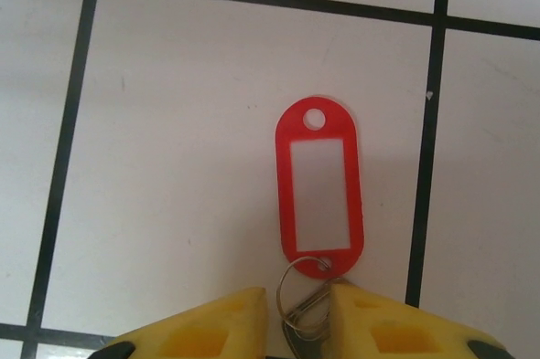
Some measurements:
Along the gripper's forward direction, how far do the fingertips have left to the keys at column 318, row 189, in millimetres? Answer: 18 millimetres
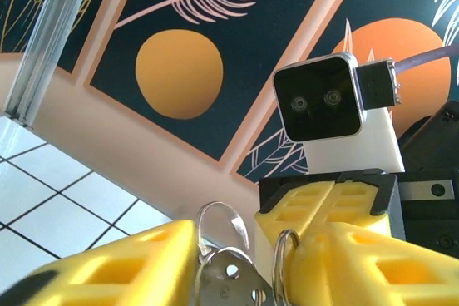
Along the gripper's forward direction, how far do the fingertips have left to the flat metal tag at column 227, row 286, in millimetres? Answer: 5 millimetres
